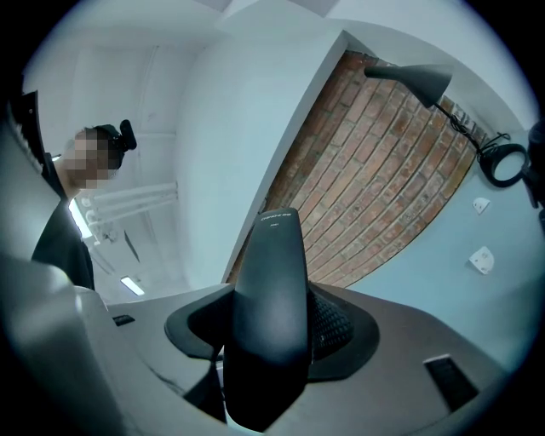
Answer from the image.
Report the depth value at point (251,317). Answer in millimetres. Digits only.
Answer: 82
What is the true 3D distance from point (342,306) to the handset at (271,290)? Answer in millimetres. Digits only.
Answer: 54
Find the distance between the handset at (271,290) and the camera. Answer in millimetres. Digits only.
Answer: 94
Please give distance of point (251,317) from point (270,107). Answer in millimetres. Digits only.
Answer: 649
